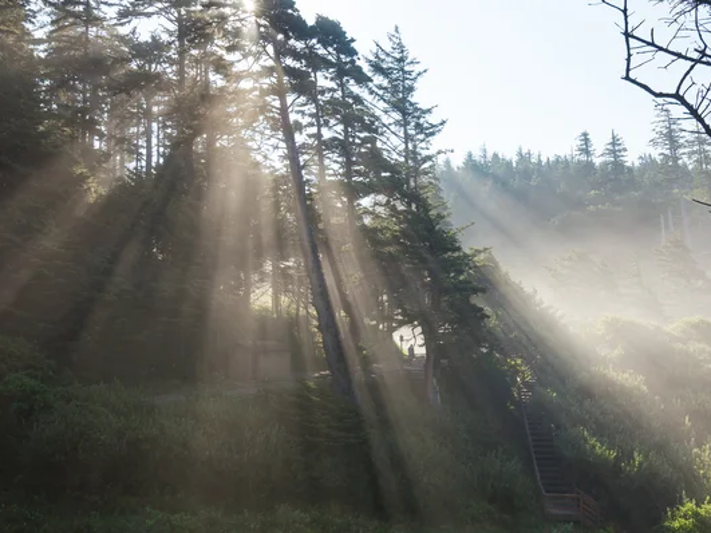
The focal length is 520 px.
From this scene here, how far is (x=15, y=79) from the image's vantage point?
1903cm

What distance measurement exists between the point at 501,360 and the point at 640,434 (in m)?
7.51

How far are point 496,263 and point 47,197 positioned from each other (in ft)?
107

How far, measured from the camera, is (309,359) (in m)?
27.0

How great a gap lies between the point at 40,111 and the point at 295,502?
658 inches

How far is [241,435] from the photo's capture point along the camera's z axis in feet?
48.9

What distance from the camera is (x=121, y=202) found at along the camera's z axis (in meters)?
21.9

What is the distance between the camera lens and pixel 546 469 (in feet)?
75.4

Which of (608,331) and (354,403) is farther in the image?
(608,331)

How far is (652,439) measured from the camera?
24.5m

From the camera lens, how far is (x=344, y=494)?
14947mm

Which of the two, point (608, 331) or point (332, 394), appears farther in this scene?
point (608, 331)

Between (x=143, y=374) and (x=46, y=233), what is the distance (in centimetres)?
595

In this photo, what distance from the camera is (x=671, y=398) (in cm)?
3177

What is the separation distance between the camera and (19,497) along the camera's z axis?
11239mm

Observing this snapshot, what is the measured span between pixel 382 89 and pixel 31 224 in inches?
954

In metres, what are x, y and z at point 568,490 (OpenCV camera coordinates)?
(8.91, 9.38, 21.52)

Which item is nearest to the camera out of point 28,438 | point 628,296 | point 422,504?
point 28,438

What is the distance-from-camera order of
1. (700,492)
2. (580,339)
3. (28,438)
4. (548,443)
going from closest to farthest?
(28,438)
(700,492)
(548,443)
(580,339)

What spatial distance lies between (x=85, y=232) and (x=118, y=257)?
1744 millimetres

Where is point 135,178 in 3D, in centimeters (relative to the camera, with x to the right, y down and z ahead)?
(-982, -393, 2342)

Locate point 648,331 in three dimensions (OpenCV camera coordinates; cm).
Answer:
(2408, 533, 4209)

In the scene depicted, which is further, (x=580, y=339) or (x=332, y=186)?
(x=580, y=339)
